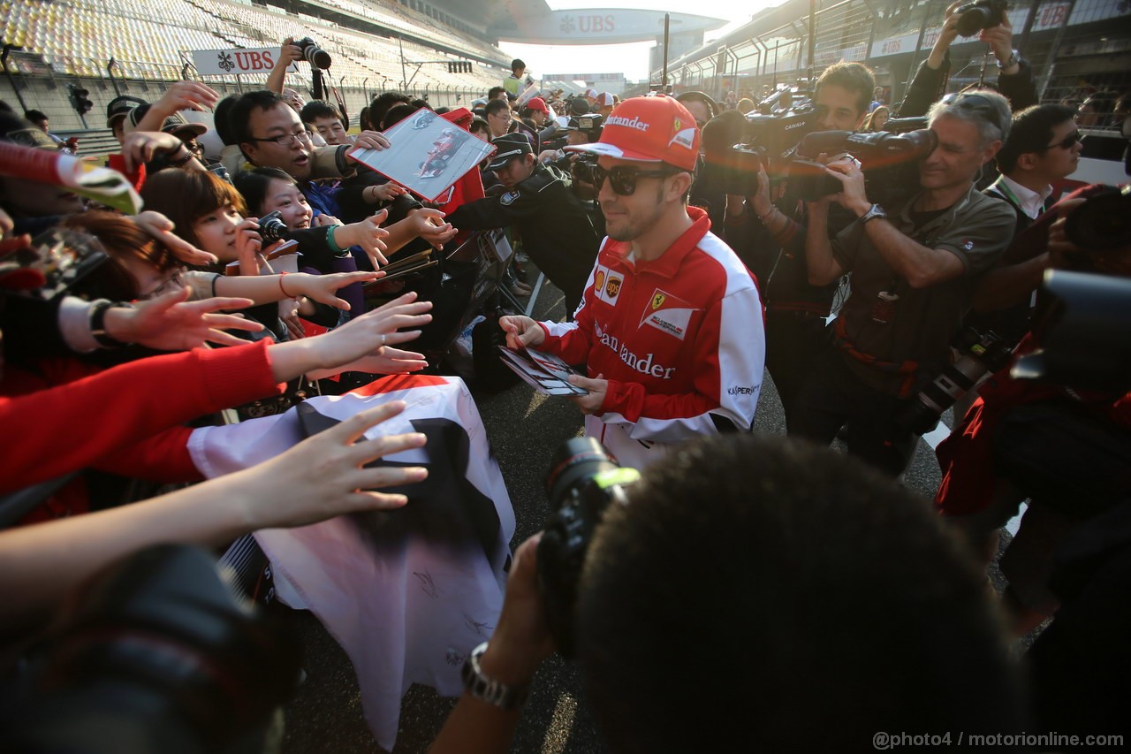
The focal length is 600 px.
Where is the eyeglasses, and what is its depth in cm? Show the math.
Pixel: (625, 178)
Edges: (593, 180), (679, 171)
Size in pixels = √((679 - 593)² + (180 - 171)²) = 86 px
Real size ≈ 14.7 cm
Distance from the camera = focal length · real size / size in pixels = 600 · 14.7 / 86 = 102.6 cm
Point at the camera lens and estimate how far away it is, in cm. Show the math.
Pixel: (576, 467)
Edges: (546, 491), (601, 445)
Size in pixels = √((601 - 546)² + (491 - 445)²) = 72 px
Real size ≈ 6.7 cm
Distance from the camera = focal length · real size / size in pixels = 600 · 6.7 / 72 = 55.8 cm
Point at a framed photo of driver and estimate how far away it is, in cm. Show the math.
Pixel: (425, 154)
Edges: (351, 158), (495, 149)
Size in pixels = √((495 - 351)² + (158 - 149)²) = 144 px
Real size ≈ 33.4 cm
Distance from the camera = focal length · real size / size in pixels = 600 · 33.4 / 144 = 139.2 cm
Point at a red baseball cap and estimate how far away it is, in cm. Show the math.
Pixel: (648, 133)
Edges: (565, 148), (699, 133)
Size in pixels = √((699 - 565)² + (148 - 133)²) = 135 px
Real size ≈ 22.8 cm
Distance from the camera = focal length · real size / size in pixels = 600 · 22.8 / 135 = 101.3 cm
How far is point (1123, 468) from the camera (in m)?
0.708
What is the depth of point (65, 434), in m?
0.554
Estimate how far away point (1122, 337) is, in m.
0.462
